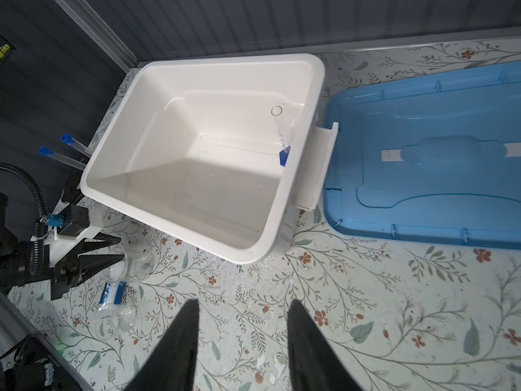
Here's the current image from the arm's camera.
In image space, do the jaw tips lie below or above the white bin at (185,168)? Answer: below
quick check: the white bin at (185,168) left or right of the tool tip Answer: left
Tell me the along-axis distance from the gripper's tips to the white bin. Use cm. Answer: 40.6
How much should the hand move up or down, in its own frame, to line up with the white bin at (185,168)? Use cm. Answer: down 12.2
